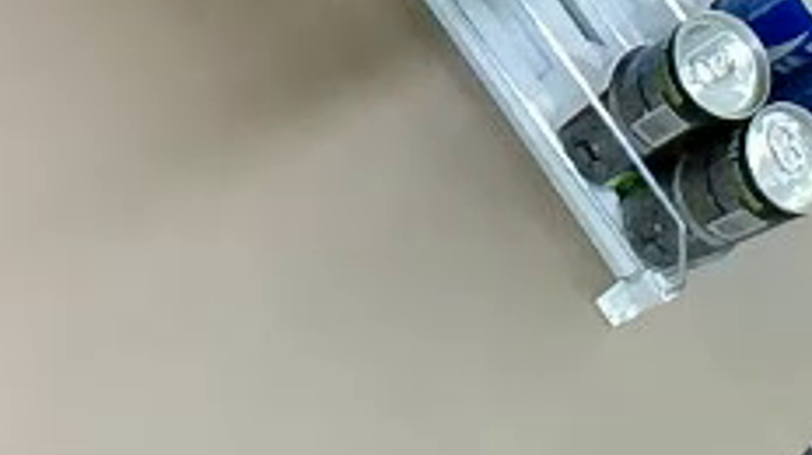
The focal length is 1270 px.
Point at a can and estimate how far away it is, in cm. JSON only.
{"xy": [691, 82], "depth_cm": 54.5}
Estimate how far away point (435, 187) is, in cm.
62.4
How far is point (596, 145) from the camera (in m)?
0.63
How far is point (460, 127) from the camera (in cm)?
63.9
